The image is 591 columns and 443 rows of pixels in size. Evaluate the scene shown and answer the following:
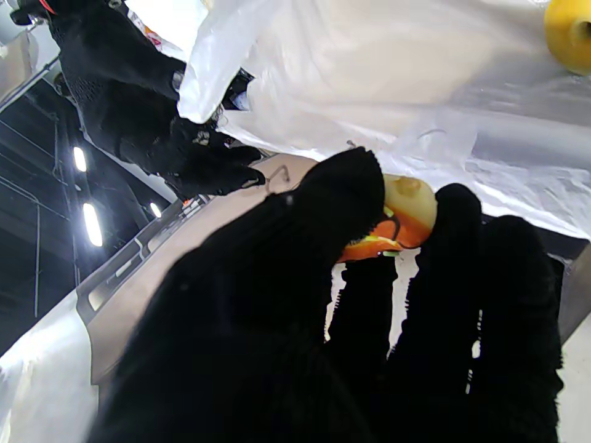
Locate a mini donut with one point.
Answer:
(402,218)

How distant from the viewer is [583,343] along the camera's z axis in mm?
411

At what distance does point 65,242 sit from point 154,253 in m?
3.908

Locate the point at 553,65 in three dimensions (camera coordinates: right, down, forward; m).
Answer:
(0.190, -0.115, 0.231)

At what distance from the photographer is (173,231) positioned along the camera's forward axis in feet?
3.420

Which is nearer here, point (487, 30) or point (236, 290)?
point (236, 290)

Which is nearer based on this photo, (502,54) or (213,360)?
(213,360)

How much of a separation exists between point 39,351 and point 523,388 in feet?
4.386

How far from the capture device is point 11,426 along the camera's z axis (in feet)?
2.934

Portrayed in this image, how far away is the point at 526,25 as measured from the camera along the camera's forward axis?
23.4 cm

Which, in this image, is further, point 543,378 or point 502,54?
point 502,54

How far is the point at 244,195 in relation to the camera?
994 mm

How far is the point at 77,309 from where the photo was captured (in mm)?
1098

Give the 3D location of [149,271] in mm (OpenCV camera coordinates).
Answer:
(-416, 145, 1009)

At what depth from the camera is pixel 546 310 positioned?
0.091 m

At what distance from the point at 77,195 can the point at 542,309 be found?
5.612 m

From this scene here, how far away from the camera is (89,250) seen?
4376 mm
